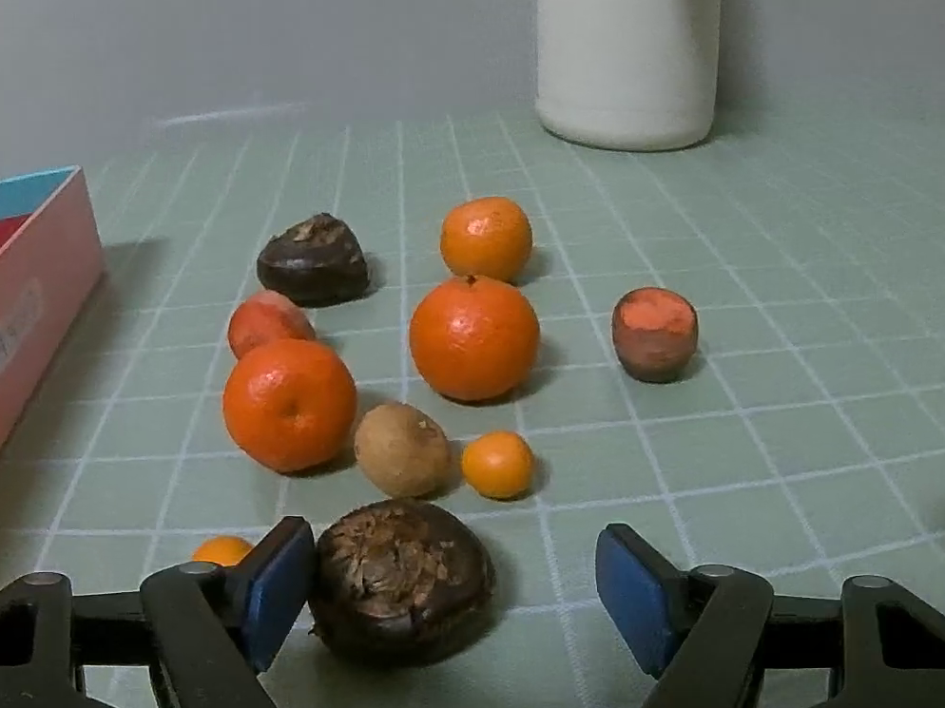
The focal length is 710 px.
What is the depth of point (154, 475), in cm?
20.8
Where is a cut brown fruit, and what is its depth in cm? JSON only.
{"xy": [654, 334], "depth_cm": 22.1}
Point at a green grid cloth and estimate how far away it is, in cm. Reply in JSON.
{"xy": [840, 298], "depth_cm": 27.8}
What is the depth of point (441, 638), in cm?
15.7
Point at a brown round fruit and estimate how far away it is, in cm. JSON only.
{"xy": [401, 449], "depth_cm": 18.3}
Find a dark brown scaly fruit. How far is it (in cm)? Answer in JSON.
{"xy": [401, 578], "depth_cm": 14.2}
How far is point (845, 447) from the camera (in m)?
0.203
